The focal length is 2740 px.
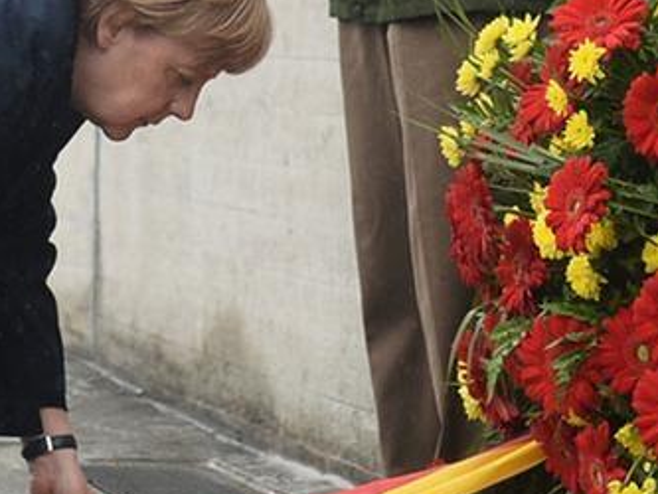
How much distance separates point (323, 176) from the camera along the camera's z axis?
701 cm

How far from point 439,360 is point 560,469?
63 centimetres

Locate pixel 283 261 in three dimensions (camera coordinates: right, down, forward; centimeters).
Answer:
(-12, 4, 726)

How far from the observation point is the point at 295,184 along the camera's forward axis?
7190 mm

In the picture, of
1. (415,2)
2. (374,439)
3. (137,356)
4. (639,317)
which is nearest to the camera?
(639,317)

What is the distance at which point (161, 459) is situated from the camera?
7221 mm

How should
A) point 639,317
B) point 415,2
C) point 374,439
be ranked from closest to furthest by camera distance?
point 639,317
point 415,2
point 374,439

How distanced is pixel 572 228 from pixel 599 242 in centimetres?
5

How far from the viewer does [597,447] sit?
4.03 m

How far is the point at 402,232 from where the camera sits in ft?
16.8

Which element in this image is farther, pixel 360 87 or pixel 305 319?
pixel 305 319

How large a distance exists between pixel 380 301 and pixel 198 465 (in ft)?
6.89

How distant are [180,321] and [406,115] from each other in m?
3.28

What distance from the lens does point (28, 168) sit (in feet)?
13.6

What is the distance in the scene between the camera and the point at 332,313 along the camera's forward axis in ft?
22.7

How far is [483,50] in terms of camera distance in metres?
4.48

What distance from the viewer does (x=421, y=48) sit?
4.87 metres

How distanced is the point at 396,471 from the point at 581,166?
1169mm

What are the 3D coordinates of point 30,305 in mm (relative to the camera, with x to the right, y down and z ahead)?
(-481, 94, 4415)

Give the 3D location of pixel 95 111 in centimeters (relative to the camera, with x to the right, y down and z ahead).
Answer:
(-35, -20, 410)

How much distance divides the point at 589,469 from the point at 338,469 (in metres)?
2.80

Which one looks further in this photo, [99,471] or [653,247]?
[99,471]
